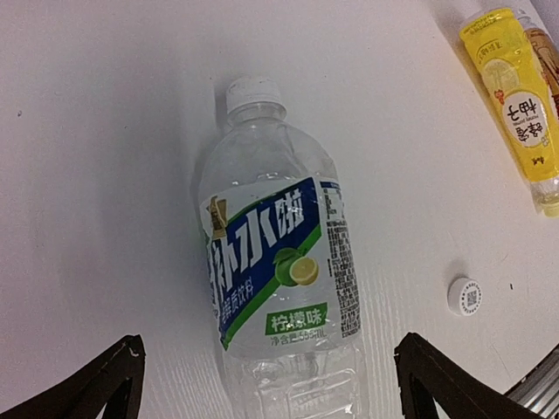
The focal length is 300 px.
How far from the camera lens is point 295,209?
117 mm

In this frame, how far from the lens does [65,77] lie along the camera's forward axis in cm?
16.9

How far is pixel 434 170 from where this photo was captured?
8.18 inches

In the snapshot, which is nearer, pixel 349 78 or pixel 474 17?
pixel 349 78

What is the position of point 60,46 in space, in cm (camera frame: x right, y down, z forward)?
(-16.6, -12.5, 17.1)

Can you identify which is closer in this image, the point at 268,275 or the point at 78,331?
the point at 268,275

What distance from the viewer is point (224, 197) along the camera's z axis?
0.120 metres

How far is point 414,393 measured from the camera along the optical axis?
0.239 feet

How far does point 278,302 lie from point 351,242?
0.308 feet

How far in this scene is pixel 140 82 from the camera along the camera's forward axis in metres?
0.178

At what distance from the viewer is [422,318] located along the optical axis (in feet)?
0.617

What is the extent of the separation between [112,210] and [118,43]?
0.126 metres

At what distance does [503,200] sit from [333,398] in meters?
0.239

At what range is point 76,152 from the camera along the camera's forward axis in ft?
0.538

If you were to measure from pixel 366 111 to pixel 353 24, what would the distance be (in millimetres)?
88

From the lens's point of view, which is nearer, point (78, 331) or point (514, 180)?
point (78, 331)

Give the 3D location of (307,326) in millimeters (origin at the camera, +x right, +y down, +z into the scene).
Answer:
(14, 47, 107)

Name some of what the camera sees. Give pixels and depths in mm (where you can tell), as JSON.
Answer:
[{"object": "clear bottle", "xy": [275, 263]}, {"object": "loose white cap", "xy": [463, 298], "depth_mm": 185}]
